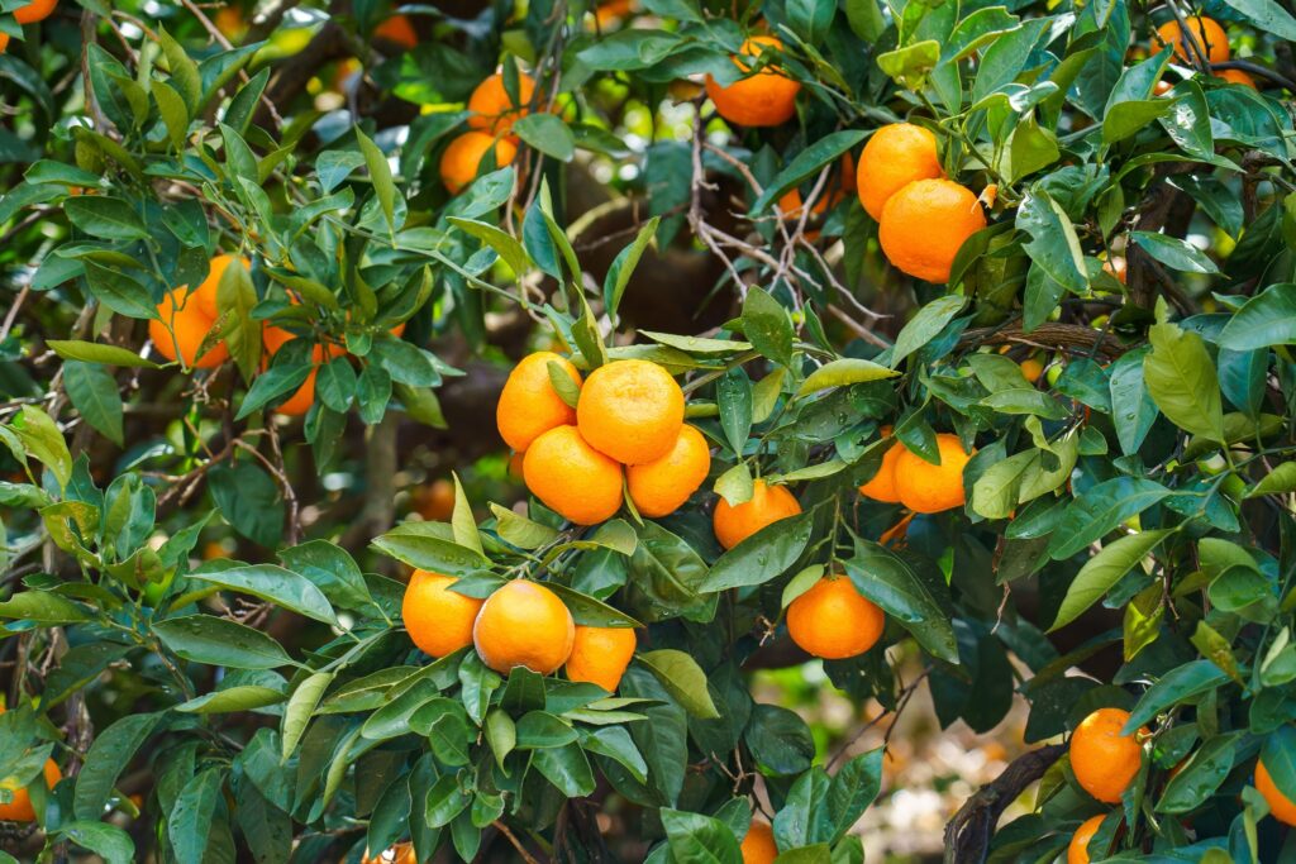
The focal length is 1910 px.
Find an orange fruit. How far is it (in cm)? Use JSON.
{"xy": [632, 411], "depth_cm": 109.4}
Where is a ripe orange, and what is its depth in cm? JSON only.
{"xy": [928, 227], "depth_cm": 118.2}
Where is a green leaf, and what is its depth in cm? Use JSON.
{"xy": [220, 643], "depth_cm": 119.5}
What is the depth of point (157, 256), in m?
1.337
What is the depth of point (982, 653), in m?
1.584
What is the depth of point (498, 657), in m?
1.084
